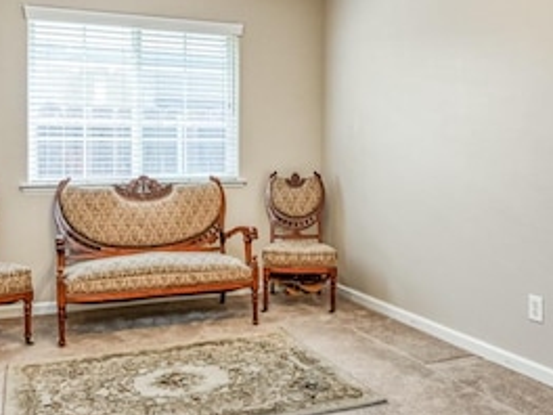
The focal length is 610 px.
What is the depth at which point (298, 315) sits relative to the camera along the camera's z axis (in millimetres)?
4335

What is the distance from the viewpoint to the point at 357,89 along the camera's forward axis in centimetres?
466

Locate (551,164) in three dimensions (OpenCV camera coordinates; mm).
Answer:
(1346, -219, 3051)

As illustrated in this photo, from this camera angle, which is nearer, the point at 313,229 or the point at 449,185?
the point at 449,185

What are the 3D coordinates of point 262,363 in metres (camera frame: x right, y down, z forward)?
(-0.08, 0.82, 3.31)

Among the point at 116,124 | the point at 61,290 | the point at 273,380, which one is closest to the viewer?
the point at 273,380

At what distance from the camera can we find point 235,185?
4895 millimetres

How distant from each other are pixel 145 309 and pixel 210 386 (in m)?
1.62

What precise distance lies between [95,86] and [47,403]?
2.43 meters

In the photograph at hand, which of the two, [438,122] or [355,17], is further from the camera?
[355,17]

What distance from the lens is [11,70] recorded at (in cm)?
416

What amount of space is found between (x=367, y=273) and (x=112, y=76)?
94.3 inches

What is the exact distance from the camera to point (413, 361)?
3.41m

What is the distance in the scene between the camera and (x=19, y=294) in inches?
140

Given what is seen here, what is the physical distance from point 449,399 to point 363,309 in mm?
1646

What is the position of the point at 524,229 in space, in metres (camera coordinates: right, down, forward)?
(1.28, 0.11, 3.23)

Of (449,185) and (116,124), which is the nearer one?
(449,185)

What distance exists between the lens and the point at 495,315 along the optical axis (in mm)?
3445

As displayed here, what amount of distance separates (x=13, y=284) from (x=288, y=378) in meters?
1.68

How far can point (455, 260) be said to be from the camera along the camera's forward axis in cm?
372

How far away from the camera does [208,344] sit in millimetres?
3635

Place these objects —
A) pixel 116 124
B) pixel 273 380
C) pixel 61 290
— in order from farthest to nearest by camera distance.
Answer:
pixel 116 124
pixel 61 290
pixel 273 380

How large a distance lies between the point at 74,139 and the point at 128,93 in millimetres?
529
